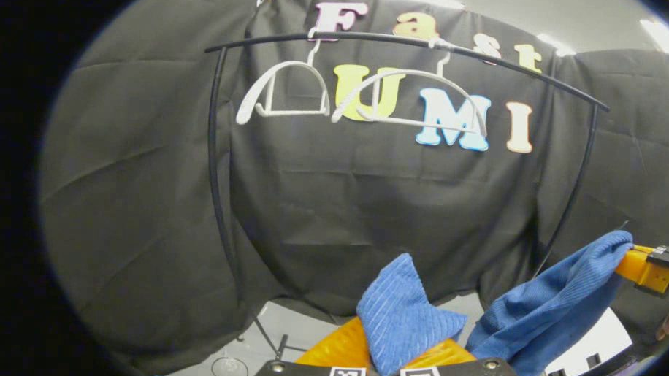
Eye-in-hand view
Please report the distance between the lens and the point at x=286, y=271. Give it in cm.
Roughly 118.8 cm from the viewpoint.

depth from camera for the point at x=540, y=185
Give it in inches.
Its depth is about 33.7 in.

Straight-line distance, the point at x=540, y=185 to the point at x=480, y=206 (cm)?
Close to 38.4 cm.

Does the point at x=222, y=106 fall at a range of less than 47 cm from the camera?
Nope.

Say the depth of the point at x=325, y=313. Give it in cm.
The depth is 116.8 cm.

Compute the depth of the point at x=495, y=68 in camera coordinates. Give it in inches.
The depth is 30.0 in.

